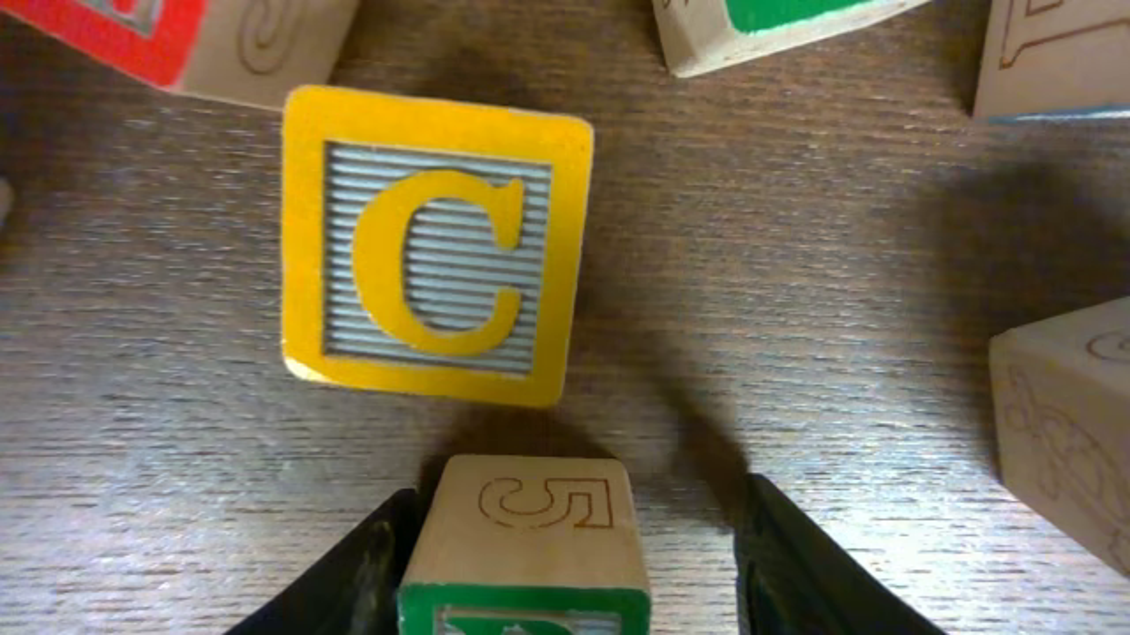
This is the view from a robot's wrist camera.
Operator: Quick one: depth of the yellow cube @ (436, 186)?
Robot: Its depth is about 5.9 centimeters.
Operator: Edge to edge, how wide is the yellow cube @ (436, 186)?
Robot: About 3.1 centimeters.
